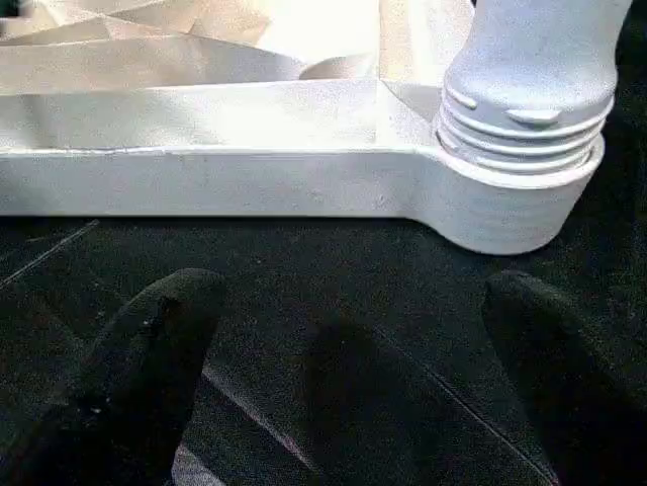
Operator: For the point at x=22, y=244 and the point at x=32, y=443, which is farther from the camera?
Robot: point at x=22, y=244
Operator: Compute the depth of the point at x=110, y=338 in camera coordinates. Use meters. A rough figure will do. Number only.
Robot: 0.07
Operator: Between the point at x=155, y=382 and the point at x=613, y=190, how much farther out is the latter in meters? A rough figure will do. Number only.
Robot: 0.11
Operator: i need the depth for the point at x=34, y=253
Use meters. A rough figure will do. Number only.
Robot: 0.19
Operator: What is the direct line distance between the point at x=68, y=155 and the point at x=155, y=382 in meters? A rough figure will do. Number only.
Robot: 0.16
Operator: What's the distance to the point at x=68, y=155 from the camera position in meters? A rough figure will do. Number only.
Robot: 0.18
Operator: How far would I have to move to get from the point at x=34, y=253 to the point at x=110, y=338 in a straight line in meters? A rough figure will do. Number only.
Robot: 0.16
